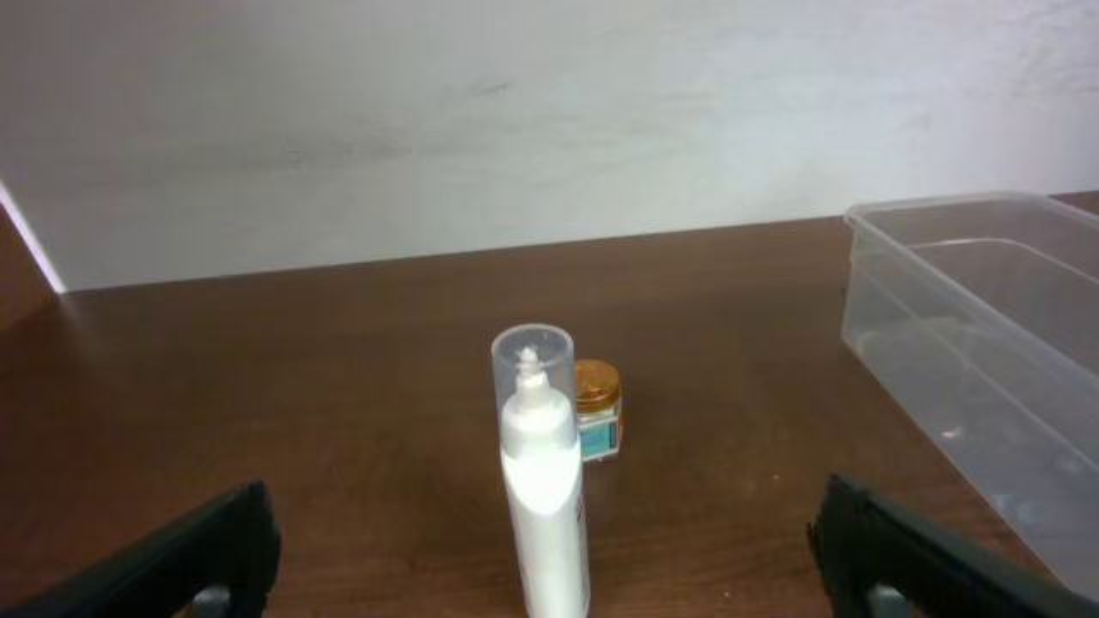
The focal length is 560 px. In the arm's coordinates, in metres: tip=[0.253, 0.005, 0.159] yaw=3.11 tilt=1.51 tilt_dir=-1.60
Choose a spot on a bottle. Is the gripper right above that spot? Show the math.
Bottle: pixel (533, 345)
Going straight down, the gripper lands: below the image
Error right in the image: about -0.008 m
Error up in the image: about 0.096 m
Image right, in the arm's axes = (cos(yaw), sin(yaw)) = (cos(3.11), sin(3.11)) = (-1.000, 0.032)
Image up, in the arm's axes = (-sin(yaw), cos(yaw)) = (-0.032, -1.000)
Move = error right * image right + error up * image up = -0.008 * (-1.000, 0.032) + 0.096 * (-0.032, -1.000) = (0.005, -0.096) m
Goal = tip + move = (0.253, 0.005) + (0.005, -0.096) = (0.258, -0.091) m
Distance to move = sqrt(0.005^2 + (-0.096)^2) = 0.096 m
Lined up (within 0.02 m)? 0.096 >= 0.02, so no
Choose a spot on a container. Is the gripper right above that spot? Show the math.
Container: pixel (971, 315)
Going straight down, the gripper lands: below the image
Error right in the image: about 0.204 m
Error up in the image: about 0.172 m
Image right, in the arm's axes = (cos(yaw), sin(yaw)) = (cos(3.11), sin(3.11)) = (-1.000, 0.032)
Image up, in the arm's axes = (-sin(yaw), cos(yaw)) = (-0.032, -1.000)
Move = error right * image right + error up * image up = 0.204 * (-1.000, 0.032) + 0.172 * (-0.032, -1.000) = (-0.210, -0.165) m
Goal = tip + move = (0.253, 0.005) + (-0.210, -0.165) = (0.043, -0.160) m
Distance to move = sqrt((-0.210)^2 + (-0.165)^2) = 0.267 m
Lined up (within 0.02 m)? 0.267 >= 0.02, so no
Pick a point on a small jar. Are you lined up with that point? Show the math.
Small jar: pixel (596, 376)
Going straight down, the gripper lands: below the image
Error right in the image: about 0.017 m
Error up in the image: about 0.192 m
Image right, in the arm's axes = (cos(yaw), sin(yaw)) = (cos(3.11), sin(3.11)) = (-1.000, 0.032)
Image up, in the arm's axes = (-sin(yaw), cos(yaw)) = (-0.032, -1.000)
Move = error right * image right + error up * image up = 0.017 * (-1.000, 0.032) + 0.192 * (-0.032, -1.000) = (-0.023, -0.191) m
Goal = tip + move = (0.253, 0.005) + (-0.023, -0.191) = (0.230, -0.186) m
Distance to move = sqrt((-0.023)^2 + (-0.191)^2) = 0.192 m
Lined up (within 0.02 m)? 0.192 >= 0.02, so no
